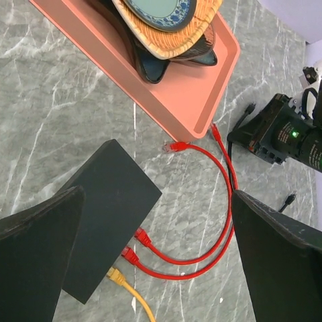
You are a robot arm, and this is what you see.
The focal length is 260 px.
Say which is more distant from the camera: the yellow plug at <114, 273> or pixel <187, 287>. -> pixel <187, 287>
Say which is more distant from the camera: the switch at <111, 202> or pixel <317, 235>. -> the switch at <111, 202>
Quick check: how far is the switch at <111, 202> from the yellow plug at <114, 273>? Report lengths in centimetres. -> 8.7 cm
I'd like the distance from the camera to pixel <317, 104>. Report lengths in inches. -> 12.6 in
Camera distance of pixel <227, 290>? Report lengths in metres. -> 0.455 m
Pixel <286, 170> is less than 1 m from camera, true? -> yes
